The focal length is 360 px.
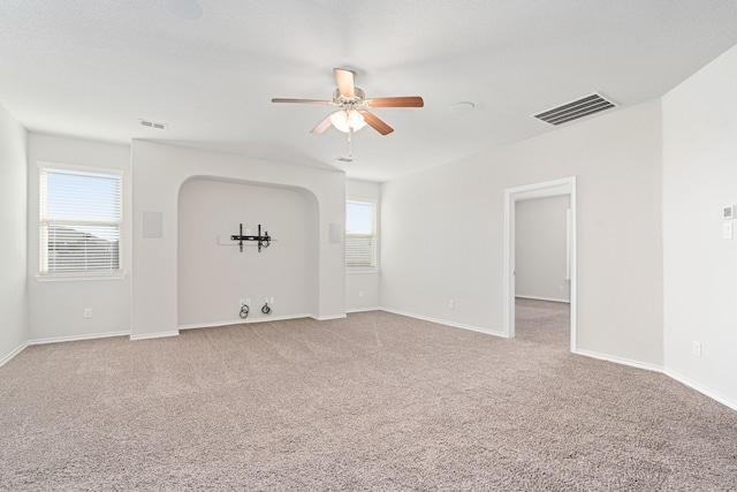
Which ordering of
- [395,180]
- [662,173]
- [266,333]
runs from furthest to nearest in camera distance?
[395,180] > [266,333] > [662,173]

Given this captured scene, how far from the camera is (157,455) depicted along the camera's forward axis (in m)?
2.12

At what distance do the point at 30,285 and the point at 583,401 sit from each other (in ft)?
21.0

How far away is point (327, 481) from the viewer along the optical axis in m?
1.89

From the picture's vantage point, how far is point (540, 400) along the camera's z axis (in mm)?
2916

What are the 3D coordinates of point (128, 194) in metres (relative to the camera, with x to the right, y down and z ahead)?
(-3.48, -0.75, 5.29)

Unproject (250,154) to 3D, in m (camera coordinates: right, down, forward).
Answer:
(-1.82, -1.40, 5.63)

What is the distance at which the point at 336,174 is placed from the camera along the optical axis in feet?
21.8

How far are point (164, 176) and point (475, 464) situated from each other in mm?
5114

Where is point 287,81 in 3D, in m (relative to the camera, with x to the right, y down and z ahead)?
(-0.71, -1.45, 3.21)

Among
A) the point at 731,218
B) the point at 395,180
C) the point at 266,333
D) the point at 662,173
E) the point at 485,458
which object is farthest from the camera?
the point at 395,180

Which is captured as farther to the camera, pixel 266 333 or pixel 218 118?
pixel 266 333

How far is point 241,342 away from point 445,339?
2.73m

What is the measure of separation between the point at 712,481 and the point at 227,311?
579cm

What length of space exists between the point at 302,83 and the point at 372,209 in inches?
181

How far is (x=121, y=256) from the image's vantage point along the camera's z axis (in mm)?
5309

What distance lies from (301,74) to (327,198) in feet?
11.5

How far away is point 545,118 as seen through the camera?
13.4ft

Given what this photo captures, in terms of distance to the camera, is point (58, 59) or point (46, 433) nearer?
point (46, 433)

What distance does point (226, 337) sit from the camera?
511cm

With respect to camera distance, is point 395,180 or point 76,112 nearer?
point 76,112

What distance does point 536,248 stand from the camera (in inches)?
363

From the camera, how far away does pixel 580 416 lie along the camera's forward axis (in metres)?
2.62
